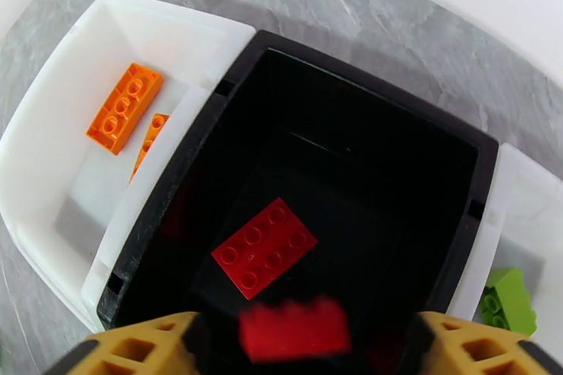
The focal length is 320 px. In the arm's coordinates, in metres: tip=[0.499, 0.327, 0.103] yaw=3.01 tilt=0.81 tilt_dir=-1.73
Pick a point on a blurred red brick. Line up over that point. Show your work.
Blurred red brick: at (295, 329)
Going straight down, the gripper lands at: (306, 311)
Error right in the image ≈ -0.006 m
Error up in the image ≈ -0.009 m
Image right, in the arm's axes = (cos(yaw), sin(yaw)) = (cos(3.01), sin(3.01)) = (-0.991, 0.131)
Image up, in the arm's axes = (-sin(yaw), cos(yaw)) = (-0.131, -0.991)
Move = error right × image right + error up × image up = -0.006 × (-0.991, 0.131) + (-0.009) × (-0.131, -0.991) = (0.007, 0.008) m
Target = tip + move = (0.499, 0.327) + (0.007, 0.008) = (0.506, 0.335) m
Distance to move = √(0.007² + 0.008²) = 0.011 m
Lined up before the move (within 0.02 m)? 0.011 < 0.02, so yes
